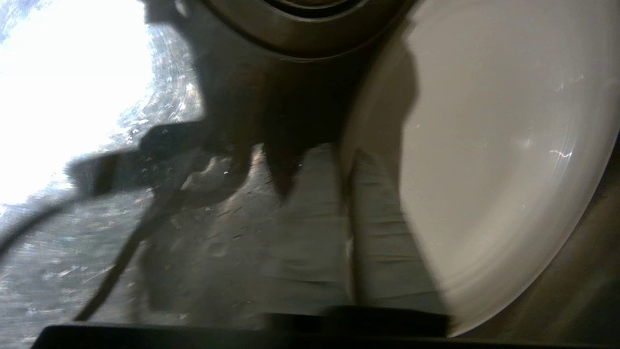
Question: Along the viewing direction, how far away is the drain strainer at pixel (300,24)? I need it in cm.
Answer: Roughly 12.6 centimetres.

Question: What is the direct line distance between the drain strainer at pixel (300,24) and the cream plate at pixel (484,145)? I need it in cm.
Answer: Roughly 12.6 centimetres.

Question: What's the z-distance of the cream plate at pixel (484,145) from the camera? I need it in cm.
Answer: Roughly 18.0 centimetres.

